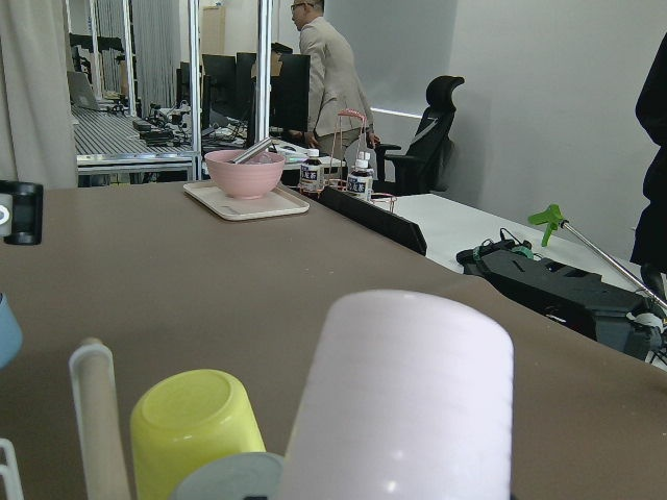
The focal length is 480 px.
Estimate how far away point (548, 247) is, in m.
1.318
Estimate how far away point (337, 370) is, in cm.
12.7
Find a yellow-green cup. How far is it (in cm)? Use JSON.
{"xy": [193, 419], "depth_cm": 22.9}
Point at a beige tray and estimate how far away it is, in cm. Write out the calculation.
Location: (278, 202)
Endpoints: (196, 199), (308, 207)
Size in pixels = sqrt((308 - 196)**2 + (207 - 199)**2) = 112 px
Actual size ~ 26.5 cm
Distance from the camera = focal length * actual size / size in pixels = 480 * 26.5 / 112 = 113.6 cm
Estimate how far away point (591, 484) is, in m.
0.413
